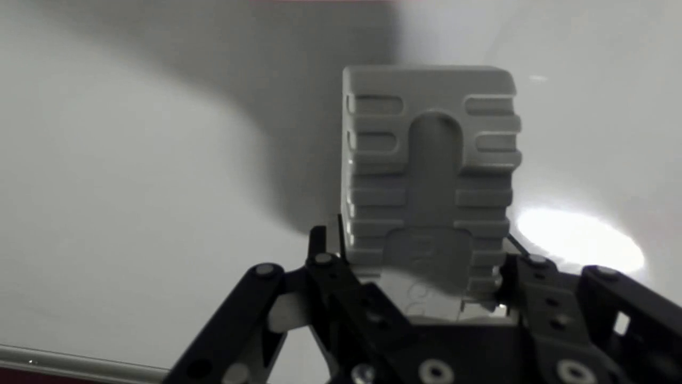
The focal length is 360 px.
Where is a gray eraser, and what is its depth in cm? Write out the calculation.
Position in the image: (433, 176)
Opposite edges: (429, 283), (432, 67)
Span in pixels = √((432 - 429)² + (283 - 67)²) = 216 px
Real span ≈ 7.4 cm
Distance from the camera = focal length × real span / span in pixels = 360 × 7.4 / 216 = 12.3 cm
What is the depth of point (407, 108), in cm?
11.7
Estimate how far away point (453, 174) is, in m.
0.122
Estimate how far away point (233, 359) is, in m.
0.082
